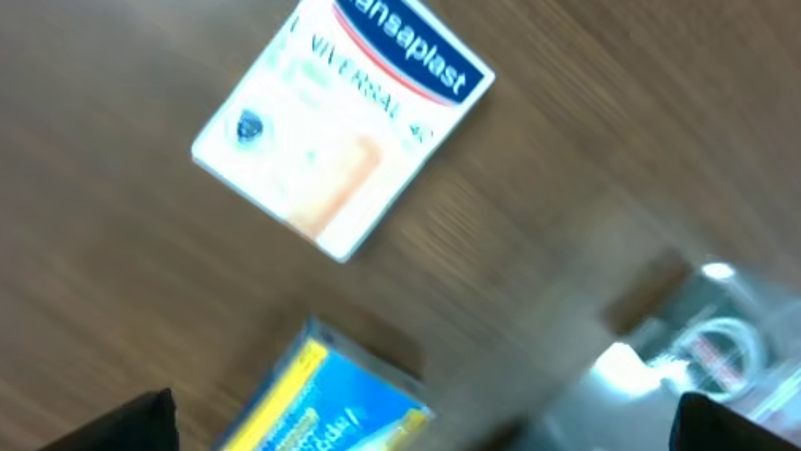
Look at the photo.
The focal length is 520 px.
Suppose you drive the end effector forward by 10 centimeters. Would you still come up short of the box at column 365, row 81? Answer: yes
L/R offset to the box at column 365, row 81 from the tips? (in centimetres) Positive means right. Answer: -2.5
